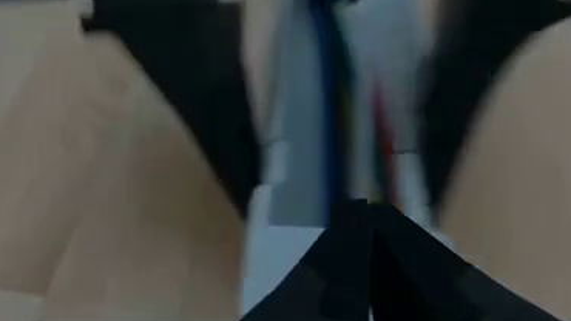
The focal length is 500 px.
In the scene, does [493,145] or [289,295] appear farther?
[493,145]

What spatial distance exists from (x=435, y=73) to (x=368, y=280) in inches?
3.33

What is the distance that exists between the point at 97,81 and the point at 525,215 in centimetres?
18.2

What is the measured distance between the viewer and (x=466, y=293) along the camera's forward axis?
6.4cm

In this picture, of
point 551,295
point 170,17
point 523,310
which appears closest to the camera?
point 523,310

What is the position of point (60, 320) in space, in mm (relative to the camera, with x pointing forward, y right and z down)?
(171, -73, 52)

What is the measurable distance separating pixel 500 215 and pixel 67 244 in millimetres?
158

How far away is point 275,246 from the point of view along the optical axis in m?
0.131

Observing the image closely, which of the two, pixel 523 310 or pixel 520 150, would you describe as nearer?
pixel 523 310

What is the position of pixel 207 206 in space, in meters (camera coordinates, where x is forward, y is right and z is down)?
(0.189, -0.028, 0.017)

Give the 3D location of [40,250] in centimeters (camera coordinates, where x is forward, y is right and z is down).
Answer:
(18.2, -8.5, 3.1)

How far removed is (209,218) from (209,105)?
59 mm

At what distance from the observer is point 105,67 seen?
221mm

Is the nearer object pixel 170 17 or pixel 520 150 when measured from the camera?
pixel 170 17

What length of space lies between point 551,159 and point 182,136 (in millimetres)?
149

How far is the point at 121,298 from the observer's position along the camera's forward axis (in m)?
0.174

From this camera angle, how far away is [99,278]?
6.98 inches

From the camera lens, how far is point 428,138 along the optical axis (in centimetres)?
14.6

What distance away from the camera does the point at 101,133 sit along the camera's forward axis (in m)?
0.205

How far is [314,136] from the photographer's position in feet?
0.516

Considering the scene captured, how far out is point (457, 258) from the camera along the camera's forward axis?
0.075 meters

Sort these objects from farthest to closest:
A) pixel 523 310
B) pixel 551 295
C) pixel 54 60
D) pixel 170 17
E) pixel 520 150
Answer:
1. pixel 54 60
2. pixel 520 150
3. pixel 551 295
4. pixel 170 17
5. pixel 523 310
